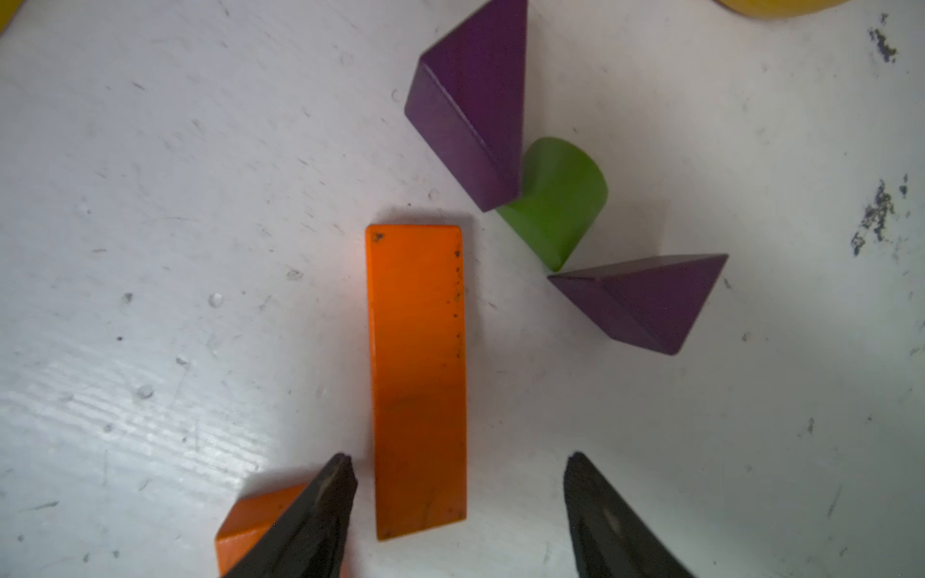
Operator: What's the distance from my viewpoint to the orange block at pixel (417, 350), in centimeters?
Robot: Roughly 10 cm
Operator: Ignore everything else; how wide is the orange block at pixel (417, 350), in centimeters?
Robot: Roughly 3 cm
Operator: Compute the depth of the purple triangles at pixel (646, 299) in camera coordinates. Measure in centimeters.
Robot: Roughly 11 cm
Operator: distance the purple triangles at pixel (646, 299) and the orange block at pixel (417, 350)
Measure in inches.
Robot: Roughly 3 in
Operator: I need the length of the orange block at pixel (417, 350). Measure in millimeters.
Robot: Roughly 89 mm
